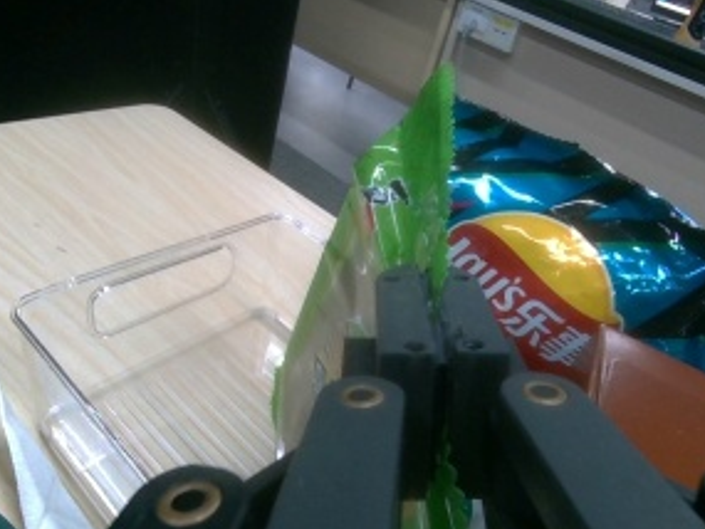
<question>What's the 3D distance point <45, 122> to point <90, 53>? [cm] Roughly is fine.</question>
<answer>82cm.</answer>
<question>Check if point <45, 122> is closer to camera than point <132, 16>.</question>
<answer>Yep.</answer>
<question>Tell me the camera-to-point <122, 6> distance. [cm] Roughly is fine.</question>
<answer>118cm.</answer>
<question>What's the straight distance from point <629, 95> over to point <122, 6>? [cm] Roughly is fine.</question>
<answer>116cm.</answer>
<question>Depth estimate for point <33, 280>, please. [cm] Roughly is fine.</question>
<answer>35cm.</answer>
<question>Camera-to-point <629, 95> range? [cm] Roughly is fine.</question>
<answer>124cm.</answer>
